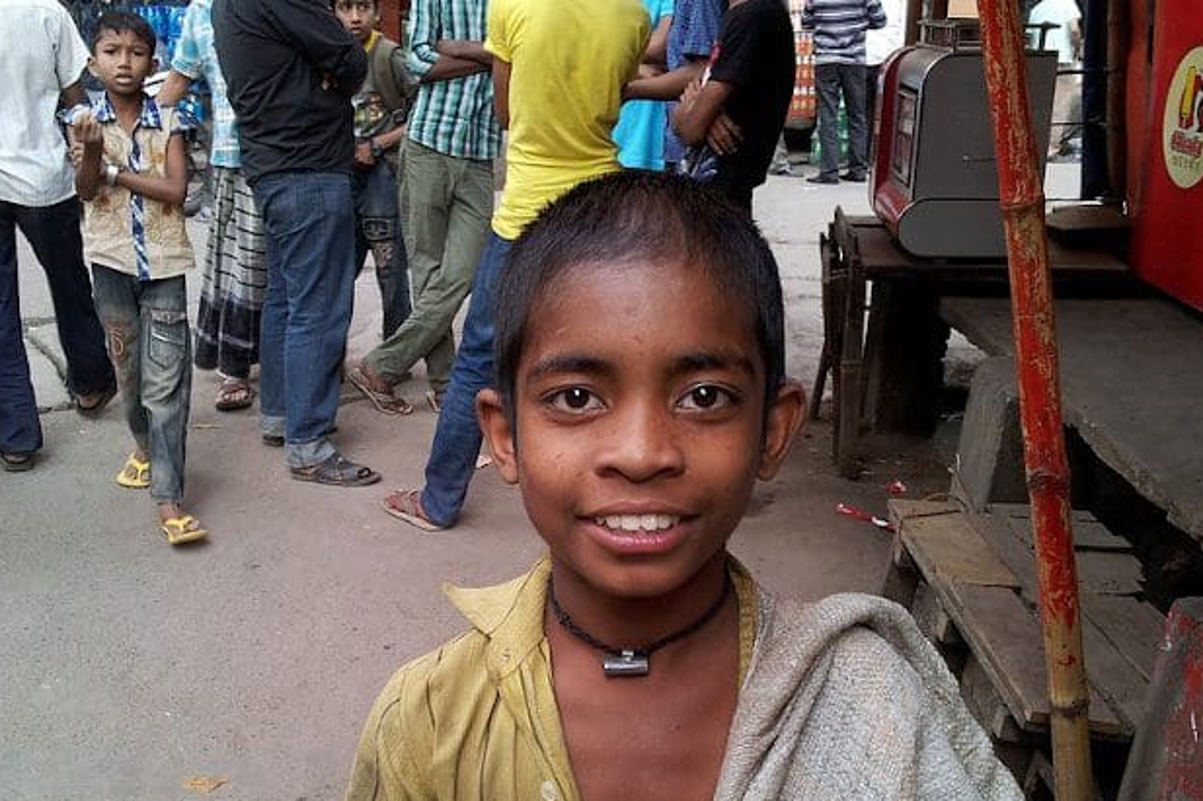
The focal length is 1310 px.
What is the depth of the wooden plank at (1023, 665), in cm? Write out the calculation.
Edge pixels: (946, 604), (1131, 730)
True size ~ 42.5 cm
Size in pixels = sqrt((1131 - 946)**2 + (730 - 604)**2) = 224 px
Depth = focal length * true size / size in pixels = 1310 * 42.5 / 224 = 248.5 cm
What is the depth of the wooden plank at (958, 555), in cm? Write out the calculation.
Edge pixels: (901, 523), (1018, 584)
True size ~ 29.2 cm
Size in pixels = sqrt((1018 - 901)**2 + (584 - 523)**2) = 132 px
Depth = focal length * true size / size in pixels = 1310 * 29.2 / 132 = 289.8 cm
